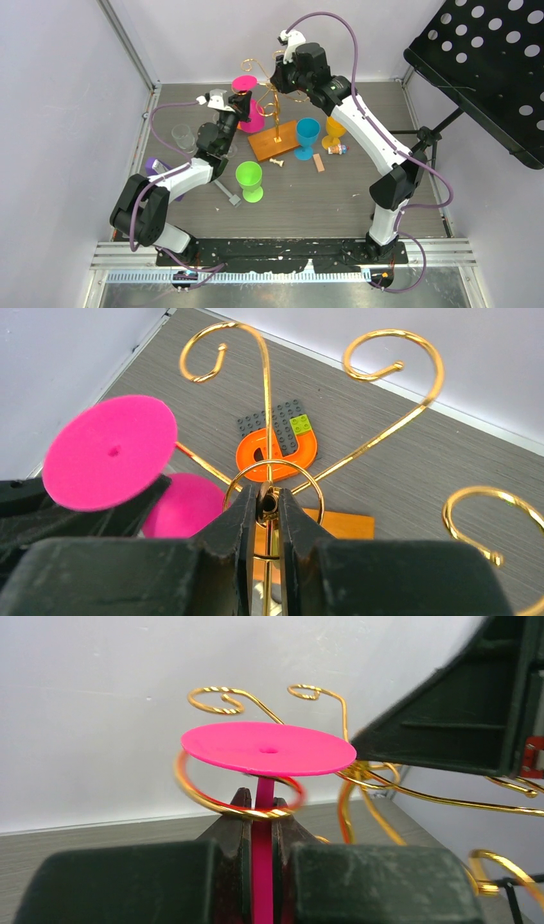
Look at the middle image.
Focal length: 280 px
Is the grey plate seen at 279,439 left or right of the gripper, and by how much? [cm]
1.3 centimetres right

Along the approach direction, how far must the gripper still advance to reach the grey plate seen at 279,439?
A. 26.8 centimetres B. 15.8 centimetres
A. 26.8 centimetres

